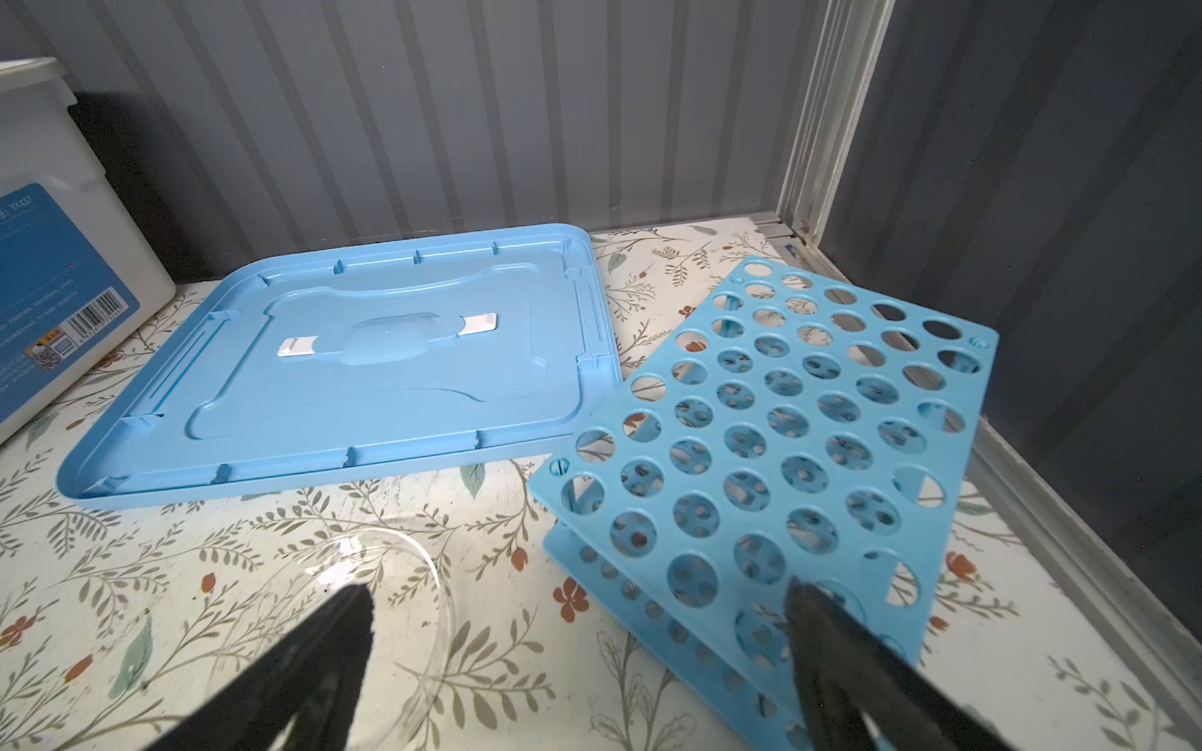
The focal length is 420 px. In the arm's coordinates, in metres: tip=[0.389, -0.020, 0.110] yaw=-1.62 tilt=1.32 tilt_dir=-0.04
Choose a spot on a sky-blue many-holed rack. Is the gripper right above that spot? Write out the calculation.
Sky-blue many-holed rack: at (770, 460)
Where the gripper would land: (587, 720)
Offset right in the image ≈ 0.075 m
Offset up in the image ≈ 0.063 m
Image right, in the arm's axes = (cos(yaw), sin(yaw)) = (cos(-1.62), sin(-1.62)) = (-0.049, -0.999)
Image up, in the arm's axes = (-sin(yaw), cos(yaw)) = (0.999, -0.049)
Move = offset right × image right + offset up × image up = 0.075 × (-0.049, -0.999) + 0.063 × (0.999, -0.049) = (0.059, -0.078) m
New position = tip + move = (0.389, -0.020) + (0.059, -0.078) = (0.448, -0.098) m
Distance to move = √(0.059² + (-0.078)²) = 0.098 m
Lined up (within 0.02 m)? 0.098 ≥ 0.02, so no
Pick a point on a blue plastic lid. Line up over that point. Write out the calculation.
Blue plastic lid: at (407, 355)
Where the gripper would land: (587, 720)
Offset right in the image ≈ -0.126 m
Offset up in the image ≈ 0.201 m
Image right, in the arm's axes = (cos(yaw), sin(yaw)) = (cos(-1.62), sin(-1.62)) = (-0.049, -0.999)
Image up, in the arm's axes = (-sin(yaw), cos(yaw)) = (0.999, -0.049)
Move = offset right × image right + offset up × image up = -0.126 × (-0.049, -0.999) + 0.201 × (0.999, -0.049) = (0.207, 0.116) m
New position = tip + move = (0.389, -0.020) + (0.207, 0.116) = (0.596, 0.096) m
Distance to move = √(0.207² + 0.116²) = 0.237 m
Lined up already (within 0.02 m)? 0.237 ≥ 0.02, so no
